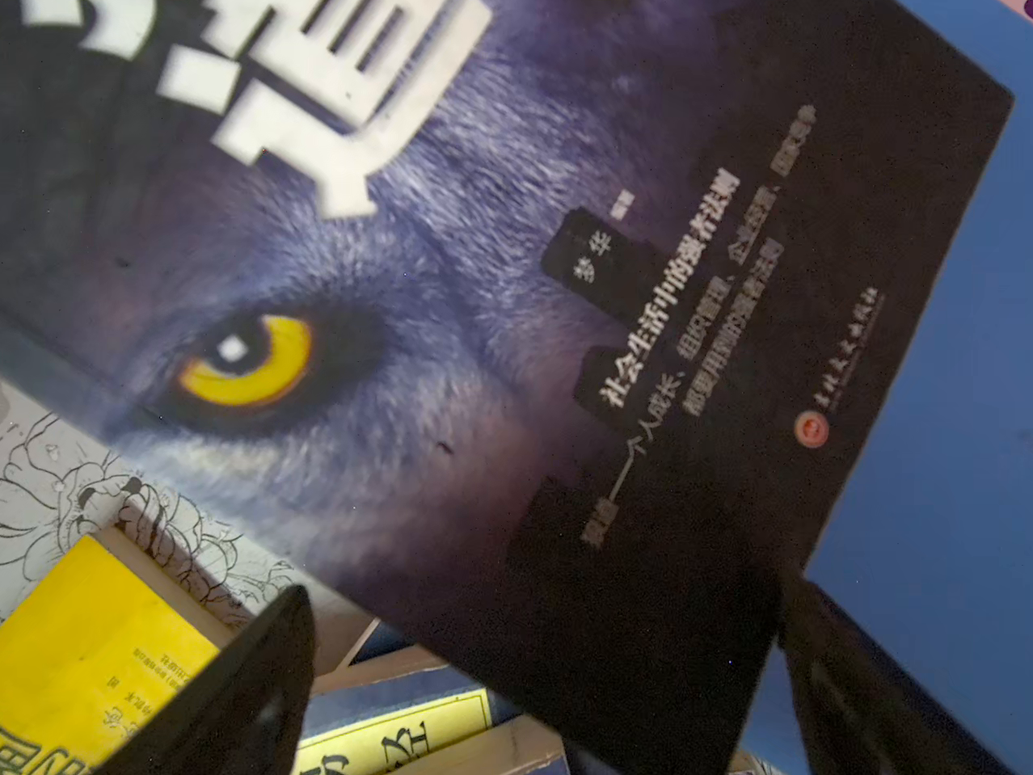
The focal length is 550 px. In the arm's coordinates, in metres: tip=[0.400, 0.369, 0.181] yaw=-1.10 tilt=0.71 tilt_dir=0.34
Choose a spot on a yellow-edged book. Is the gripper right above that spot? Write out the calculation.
Yellow-edged book: at (109, 635)
Where the gripper would land: (549, 619)
Offset right in the picture ~ -0.159 m
Offset up in the picture ~ -0.040 m
Picture right, in the arm's axes = (cos(yaw), sin(yaw)) = (cos(-1.10), sin(-1.10)) = (0.454, -0.891)
Picture up, in the arm's axes = (-sin(yaw), cos(yaw)) = (0.891, 0.454)
Move = offset right * picture right + offset up * picture up = -0.159 * (0.454, -0.891) + (-0.040) * (0.891, 0.454) = (-0.108, 0.124) m
New position = tip + move = (0.400, 0.369) + (-0.108, 0.124) = (0.292, 0.493) m
Distance to move = sqrt((-0.108)**2 + 0.124**2) = 0.164 m
Lined up (within 0.02 m)? 0.164 >= 0.02, so no
